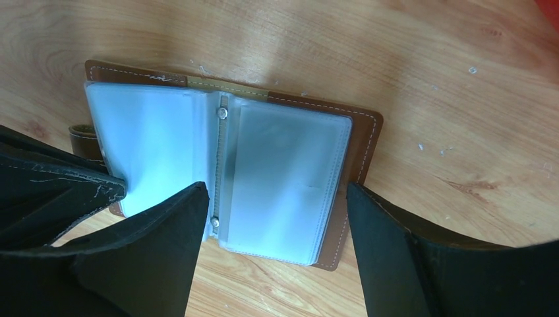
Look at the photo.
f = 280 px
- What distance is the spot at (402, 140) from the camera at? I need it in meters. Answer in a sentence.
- The camera is separated from the spot at (402, 140) by 0.142 meters.
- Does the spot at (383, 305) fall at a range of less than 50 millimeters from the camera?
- no
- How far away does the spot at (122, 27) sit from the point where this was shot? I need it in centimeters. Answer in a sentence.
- The spot at (122, 27) has a depth from the camera of 14.5 centimeters.
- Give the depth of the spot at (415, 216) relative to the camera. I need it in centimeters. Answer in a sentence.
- Looking through the camera, the spot at (415, 216) is about 9.7 centimeters away.
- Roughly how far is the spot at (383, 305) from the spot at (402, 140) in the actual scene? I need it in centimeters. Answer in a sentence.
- Between the spot at (383, 305) and the spot at (402, 140), the distance is 7.9 centimeters.
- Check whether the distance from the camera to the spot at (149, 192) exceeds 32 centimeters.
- no
